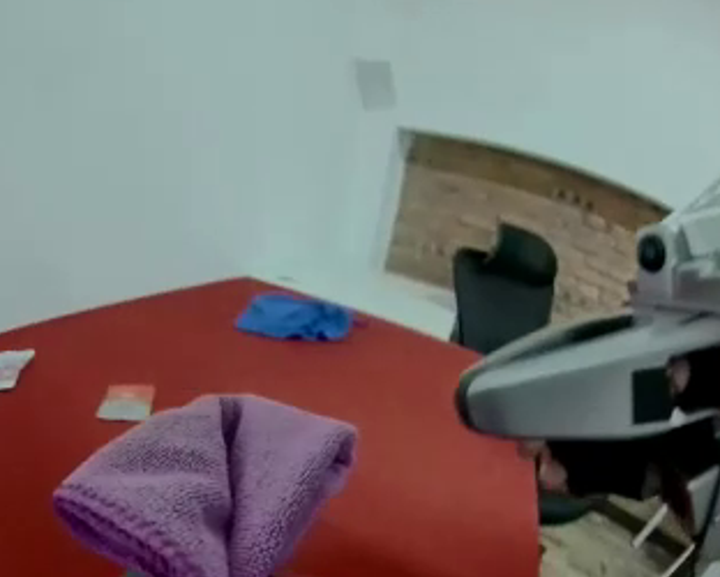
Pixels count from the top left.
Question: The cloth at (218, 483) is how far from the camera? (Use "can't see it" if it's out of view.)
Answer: 8.1cm

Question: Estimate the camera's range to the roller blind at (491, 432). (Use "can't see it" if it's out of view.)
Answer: can't see it

